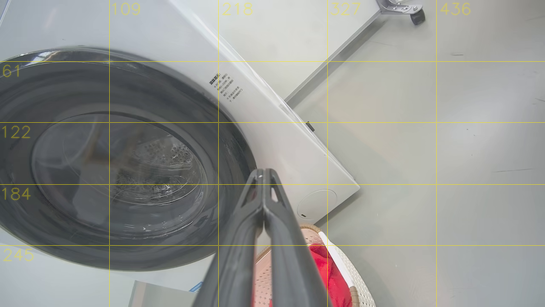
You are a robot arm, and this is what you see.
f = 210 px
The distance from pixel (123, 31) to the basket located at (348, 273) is 51.4 cm.
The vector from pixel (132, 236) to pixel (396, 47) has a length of 111.1 cm.
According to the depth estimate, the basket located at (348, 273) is 36.9 cm from the camera.
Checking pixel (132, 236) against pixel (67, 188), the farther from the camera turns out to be pixel (132, 236).
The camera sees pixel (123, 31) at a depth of 27.9 cm.
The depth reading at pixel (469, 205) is 40.7 cm.
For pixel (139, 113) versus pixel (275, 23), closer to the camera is pixel (139, 113).
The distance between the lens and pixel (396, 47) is 82.9 cm.
